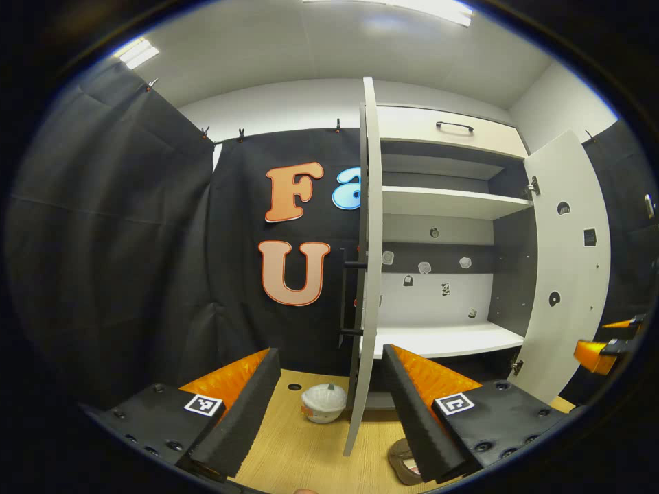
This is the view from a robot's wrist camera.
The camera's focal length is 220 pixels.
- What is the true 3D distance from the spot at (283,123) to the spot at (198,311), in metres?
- About 1.233m, straight-line.
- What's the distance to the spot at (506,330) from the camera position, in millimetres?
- Close to 521mm.
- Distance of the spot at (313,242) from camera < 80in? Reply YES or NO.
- YES
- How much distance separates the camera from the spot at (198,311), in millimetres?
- Roughly 794mm from the viewpoint.
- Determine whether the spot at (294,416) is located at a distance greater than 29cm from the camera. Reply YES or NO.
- YES
